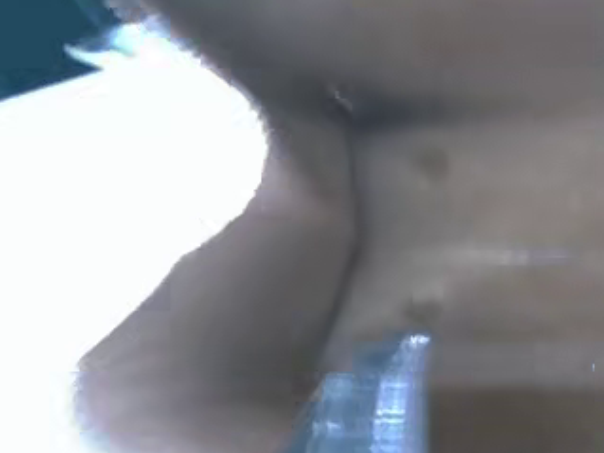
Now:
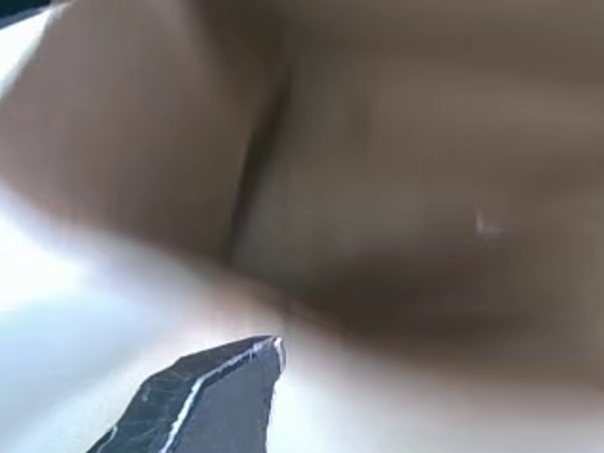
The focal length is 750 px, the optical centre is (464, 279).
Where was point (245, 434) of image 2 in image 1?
on the gripper
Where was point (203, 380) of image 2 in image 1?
on the gripper
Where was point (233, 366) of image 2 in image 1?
on the gripper
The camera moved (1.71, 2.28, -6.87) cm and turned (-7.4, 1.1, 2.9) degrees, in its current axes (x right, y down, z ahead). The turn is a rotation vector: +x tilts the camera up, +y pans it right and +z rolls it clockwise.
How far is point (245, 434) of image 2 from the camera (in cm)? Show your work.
In image 1: it moves with the camera, so can't triangulate
Depth by eye ≈ 8.7 cm
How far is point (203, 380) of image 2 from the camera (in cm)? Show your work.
In image 1: it moves with the camera, so can't triangulate
Depth by eye ≈ 7.8 cm
